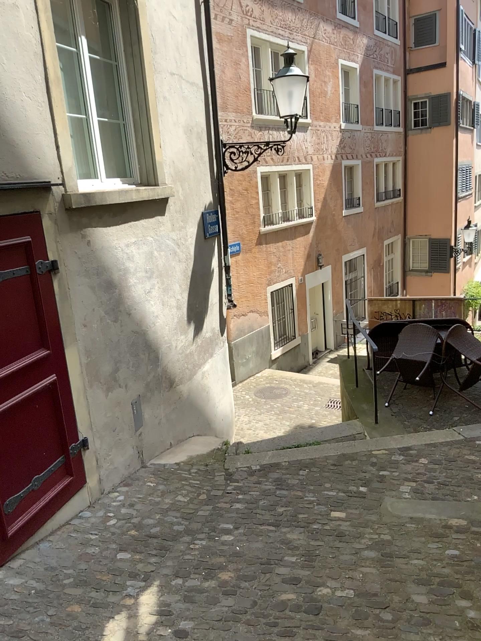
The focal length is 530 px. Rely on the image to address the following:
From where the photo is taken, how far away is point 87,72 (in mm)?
4227

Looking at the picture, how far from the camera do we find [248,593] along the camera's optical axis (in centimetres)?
275

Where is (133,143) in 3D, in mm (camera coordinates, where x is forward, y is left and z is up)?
(4723, 961, 1556)

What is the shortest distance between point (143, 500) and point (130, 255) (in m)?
1.99

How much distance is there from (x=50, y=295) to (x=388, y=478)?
9.58ft

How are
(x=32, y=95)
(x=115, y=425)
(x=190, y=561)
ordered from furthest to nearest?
(x=115, y=425), (x=32, y=95), (x=190, y=561)

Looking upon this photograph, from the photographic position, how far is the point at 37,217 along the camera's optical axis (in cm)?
335

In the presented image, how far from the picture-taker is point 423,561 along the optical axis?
298cm

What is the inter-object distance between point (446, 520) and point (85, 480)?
2501mm

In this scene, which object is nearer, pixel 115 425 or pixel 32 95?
pixel 32 95

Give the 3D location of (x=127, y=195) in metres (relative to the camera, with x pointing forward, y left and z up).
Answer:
(4.36, 0.93, 1.01)

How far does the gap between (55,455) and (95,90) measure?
2.87 meters

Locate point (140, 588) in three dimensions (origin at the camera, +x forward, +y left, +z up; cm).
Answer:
(285, 54, -144)

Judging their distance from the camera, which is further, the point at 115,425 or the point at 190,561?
the point at 115,425

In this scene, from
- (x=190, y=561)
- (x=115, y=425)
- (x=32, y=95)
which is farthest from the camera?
(x=115, y=425)

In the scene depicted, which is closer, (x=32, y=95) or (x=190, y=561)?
(x=190, y=561)

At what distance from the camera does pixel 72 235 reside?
12.3ft

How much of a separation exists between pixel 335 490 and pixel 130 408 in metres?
1.87

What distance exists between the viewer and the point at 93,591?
9.28 feet

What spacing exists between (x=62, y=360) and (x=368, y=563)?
2.29 metres

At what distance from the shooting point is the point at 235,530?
3.49 m

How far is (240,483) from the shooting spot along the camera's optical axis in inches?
171

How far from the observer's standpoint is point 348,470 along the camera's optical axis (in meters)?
4.50
